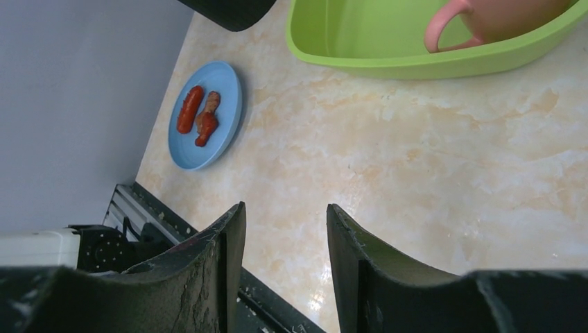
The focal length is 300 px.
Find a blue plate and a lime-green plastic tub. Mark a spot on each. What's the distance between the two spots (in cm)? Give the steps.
Blue plate: at (215, 76), depth ≈ 54.1 cm
Lime-green plastic tub: at (358, 36), depth ≈ 37.6 cm
Gap in the image plane ≈ 22.3 cm
Depth gap = 54.1 - 37.6 = 16.5 cm
Total distance = √(gap in the image plane² + depth gap²) = √(22.3² + 16.5²) = 27.7 cm
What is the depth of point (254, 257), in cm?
40.7
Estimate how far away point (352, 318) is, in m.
0.087
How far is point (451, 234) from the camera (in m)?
0.267
